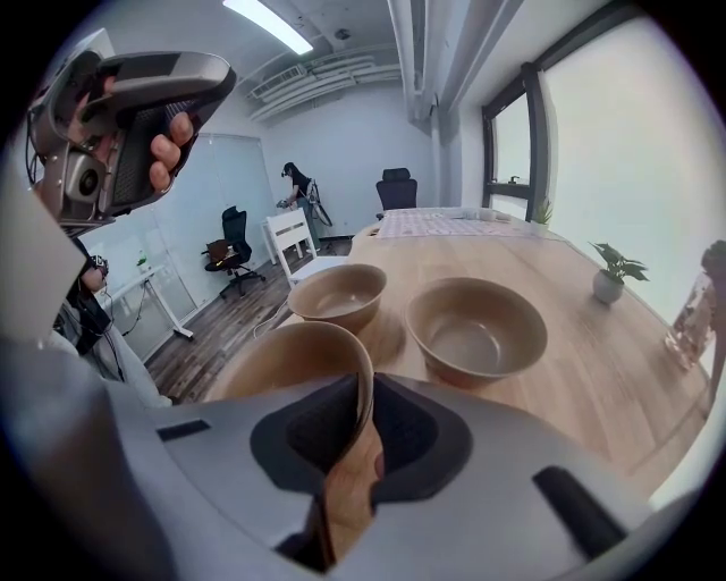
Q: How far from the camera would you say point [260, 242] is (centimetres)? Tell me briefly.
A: From where the picture was taken, point [260, 242] is about 287.2 centimetres away.
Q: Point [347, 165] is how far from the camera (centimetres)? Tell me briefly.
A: The distance from the camera to point [347, 165] is 262.1 centimetres.
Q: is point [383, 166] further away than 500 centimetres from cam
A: Nope.
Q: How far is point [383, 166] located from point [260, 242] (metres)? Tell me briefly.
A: Measured in 3D, the distance from point [383, 166] to point [260, 242] is 2.611 metres.
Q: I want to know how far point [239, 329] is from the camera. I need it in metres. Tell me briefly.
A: Measured from the camera, point [239, 329] is 1.411 metres away.
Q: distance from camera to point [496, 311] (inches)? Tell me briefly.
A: In this image, the depth of point [496, 311] is roughly 5.7 inches.
